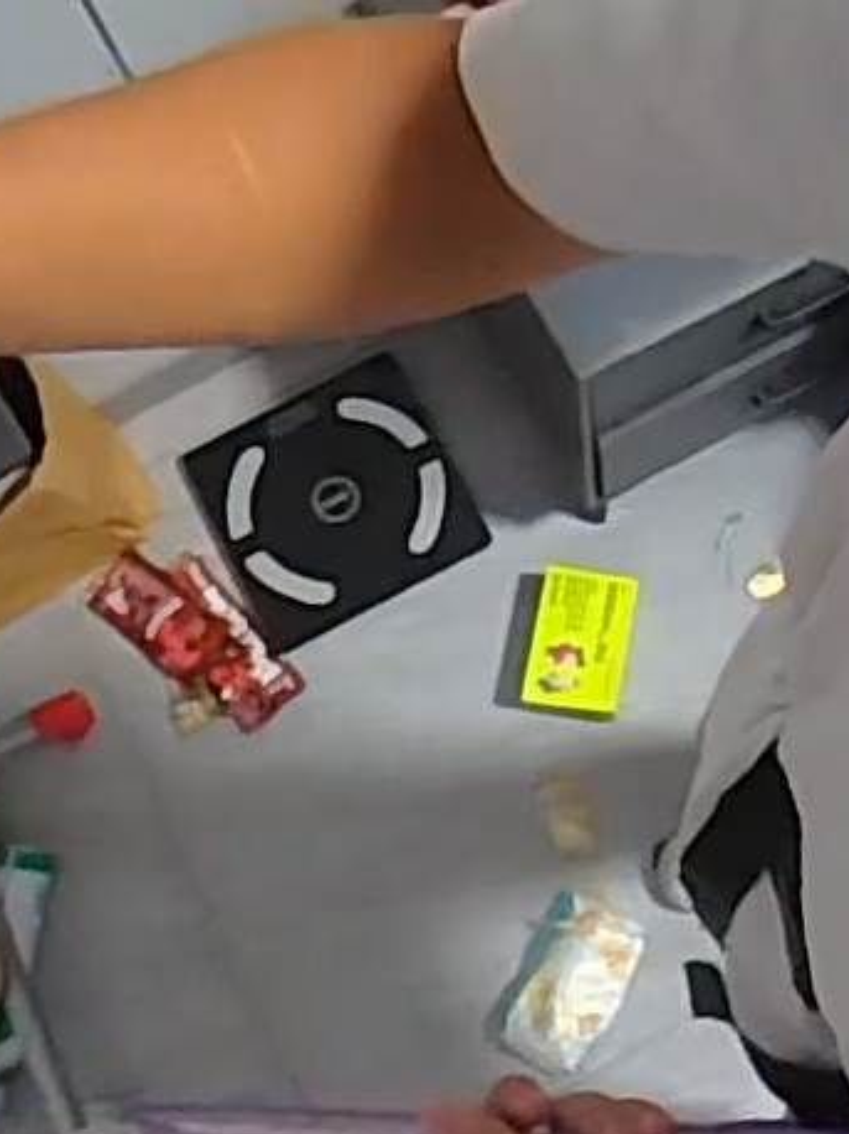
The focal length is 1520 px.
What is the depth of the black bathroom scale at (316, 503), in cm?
171.9
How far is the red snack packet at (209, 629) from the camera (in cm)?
166.6
